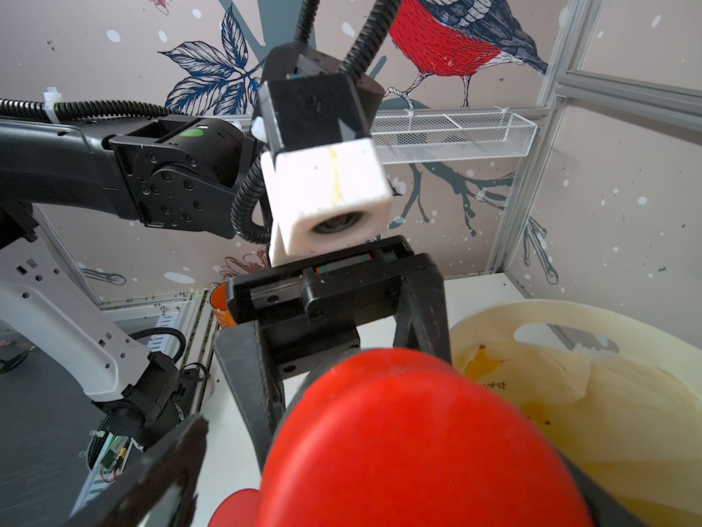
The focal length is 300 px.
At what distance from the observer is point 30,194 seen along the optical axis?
21.3 cm

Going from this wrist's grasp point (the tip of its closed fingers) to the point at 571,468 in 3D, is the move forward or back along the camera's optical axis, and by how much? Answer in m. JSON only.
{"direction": "back", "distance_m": 0.025}

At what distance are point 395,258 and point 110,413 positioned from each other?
44.1cm

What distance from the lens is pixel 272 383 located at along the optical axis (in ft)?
0.448

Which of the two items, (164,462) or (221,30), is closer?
(164,462)

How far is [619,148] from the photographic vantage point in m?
0.502

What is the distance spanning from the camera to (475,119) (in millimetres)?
562

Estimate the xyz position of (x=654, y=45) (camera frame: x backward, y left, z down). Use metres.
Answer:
(-0.432, -0.448, -0.299)

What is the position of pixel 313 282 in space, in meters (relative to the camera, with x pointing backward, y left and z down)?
(-0.149, 0.018, 0.009)

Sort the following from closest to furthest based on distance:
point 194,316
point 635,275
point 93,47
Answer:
point 93,47 → point 635,275 → point 194,316

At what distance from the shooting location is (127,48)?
45.1 cm

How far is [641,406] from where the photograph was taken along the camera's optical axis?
0.275 m

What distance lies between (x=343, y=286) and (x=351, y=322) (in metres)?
0.031

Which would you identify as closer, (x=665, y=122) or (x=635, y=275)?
(x=665, y=122)

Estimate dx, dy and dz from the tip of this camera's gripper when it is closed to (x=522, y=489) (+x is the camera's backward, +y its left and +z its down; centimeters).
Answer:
(4.6, -2.8, -1.4)

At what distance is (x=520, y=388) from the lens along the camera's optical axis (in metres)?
0.336

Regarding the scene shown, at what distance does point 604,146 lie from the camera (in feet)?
1.723

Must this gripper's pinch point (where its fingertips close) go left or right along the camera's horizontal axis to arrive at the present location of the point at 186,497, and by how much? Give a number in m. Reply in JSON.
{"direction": "left", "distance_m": 0.049}

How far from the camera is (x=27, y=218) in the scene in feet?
0.955

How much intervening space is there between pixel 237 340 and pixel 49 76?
610mm

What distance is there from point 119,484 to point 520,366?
0.349 meters

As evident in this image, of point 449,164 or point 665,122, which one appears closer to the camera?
point 665,122

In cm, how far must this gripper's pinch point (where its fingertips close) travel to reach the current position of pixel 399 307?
8.4

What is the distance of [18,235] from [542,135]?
2.707 feet

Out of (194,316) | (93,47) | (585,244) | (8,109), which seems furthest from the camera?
(194,316)

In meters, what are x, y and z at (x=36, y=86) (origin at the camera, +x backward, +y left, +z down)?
(-0.461, 0.494, -0.259)

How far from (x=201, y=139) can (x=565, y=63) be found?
0.662 metres
